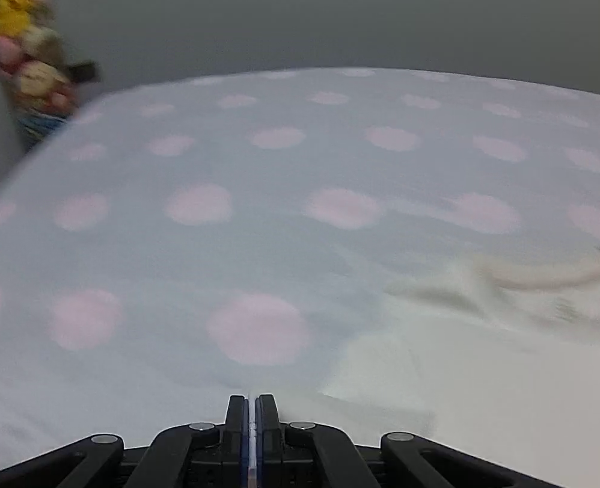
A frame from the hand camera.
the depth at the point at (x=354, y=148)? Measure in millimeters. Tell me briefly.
542 millimetres.
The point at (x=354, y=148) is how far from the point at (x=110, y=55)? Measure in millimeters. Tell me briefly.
Estimated: 1439 millimetres.
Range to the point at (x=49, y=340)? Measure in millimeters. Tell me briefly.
Its depth is about 316 millimetres.
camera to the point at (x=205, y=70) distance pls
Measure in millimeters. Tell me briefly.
1567 millimetres.
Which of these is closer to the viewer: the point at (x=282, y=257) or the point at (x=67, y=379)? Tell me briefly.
The point at (x=67, y=379) is nearer.
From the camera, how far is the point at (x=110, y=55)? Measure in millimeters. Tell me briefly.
It's about 1545 millimetres away.
